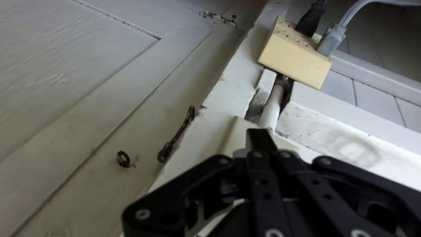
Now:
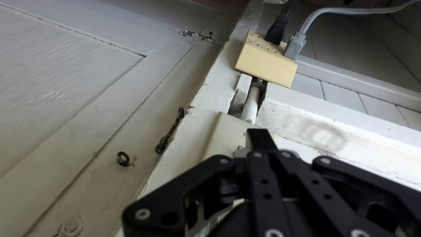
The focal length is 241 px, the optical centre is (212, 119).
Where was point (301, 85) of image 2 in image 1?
[331, 84]
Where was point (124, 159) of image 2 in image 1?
[124, 159]
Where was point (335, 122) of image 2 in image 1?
[371, 136]
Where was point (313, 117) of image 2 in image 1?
[345, 128]
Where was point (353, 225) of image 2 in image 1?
on the gripper
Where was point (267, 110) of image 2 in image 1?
[291, 114]
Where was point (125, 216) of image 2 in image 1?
on the gripper
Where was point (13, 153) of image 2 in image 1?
[4, 143]
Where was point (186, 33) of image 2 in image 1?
[207, 14]
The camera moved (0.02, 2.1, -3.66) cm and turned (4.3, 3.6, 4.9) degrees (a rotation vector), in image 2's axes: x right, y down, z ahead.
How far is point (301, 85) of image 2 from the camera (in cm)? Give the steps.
Match in image 1: (331, 84)
Lens distortion: small
With the camera's turn undone = (331, 84) rotated by (-4.3, -3.6, -4.9) degrees = (309, 94)
Shift in y = 94 − 85 = 9 px, too small to triangulate
Depth by eye ≈ 49.1 cm
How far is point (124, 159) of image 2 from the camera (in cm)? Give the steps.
Match in image 1: (124, 159)
Lens distortion: small
With the camera's turn undone = (124, 159) rotated by (-4.3, -3.6, -4.9) degrees = (109, 188)
Shift in y = 188 − 159 = 29 px
Pixels from centre = 188 − 119 = 69 px
Depth = (focal length × move down − pixels from centre × move ahead) / shift = (241 × 2.1 − 69 × (-3.66)) / 29 = (506.1 − (-252.54)) / 29 = 758.64 / 29 = 26.2 cm
